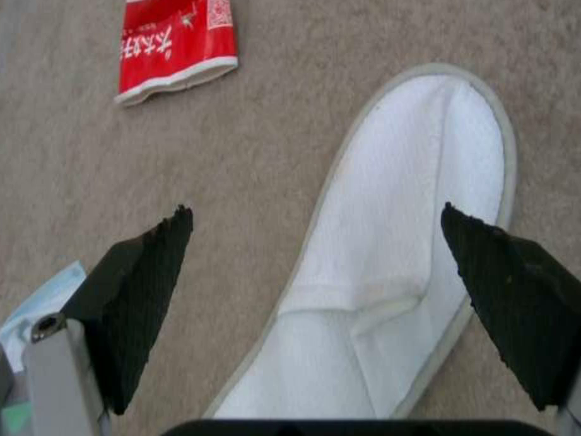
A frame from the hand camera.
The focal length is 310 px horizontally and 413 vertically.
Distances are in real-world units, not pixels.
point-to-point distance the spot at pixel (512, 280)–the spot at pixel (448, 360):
105 mm
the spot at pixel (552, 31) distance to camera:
207 mm
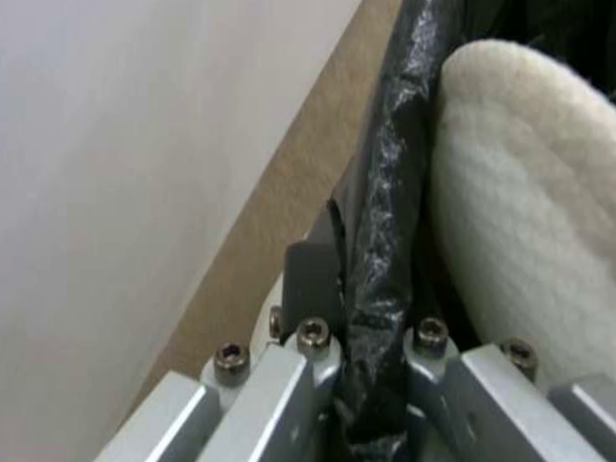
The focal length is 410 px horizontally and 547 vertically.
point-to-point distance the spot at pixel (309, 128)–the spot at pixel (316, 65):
72 mm
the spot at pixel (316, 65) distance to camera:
634 mm
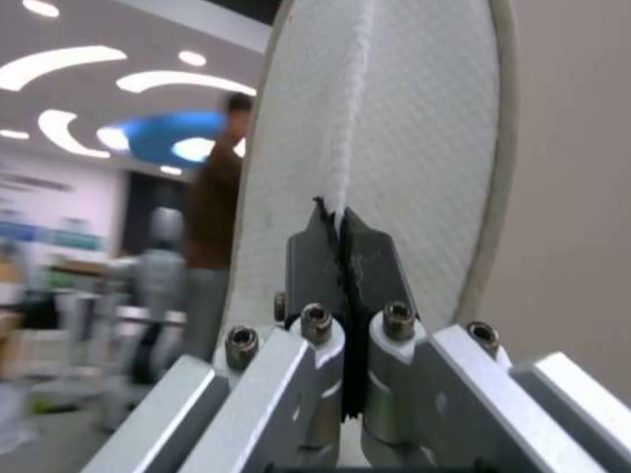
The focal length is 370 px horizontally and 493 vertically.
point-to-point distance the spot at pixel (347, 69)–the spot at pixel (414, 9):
35 mm
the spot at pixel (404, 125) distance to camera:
146 mm
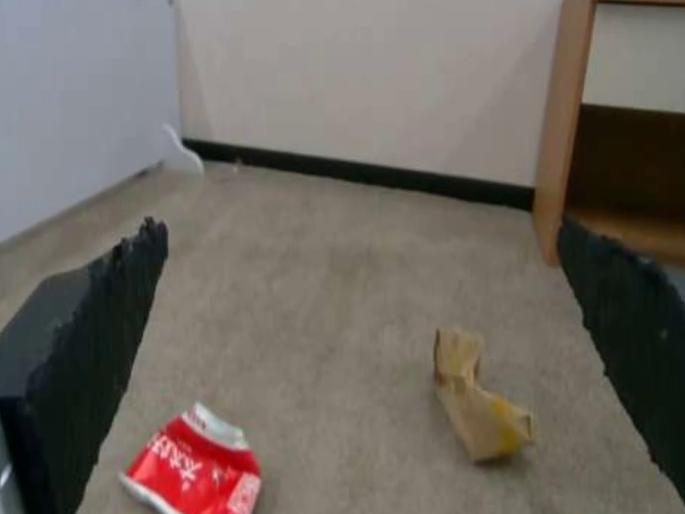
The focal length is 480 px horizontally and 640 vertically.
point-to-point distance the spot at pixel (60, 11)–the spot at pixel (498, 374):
1069 mm
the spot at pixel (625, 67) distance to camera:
942 mm
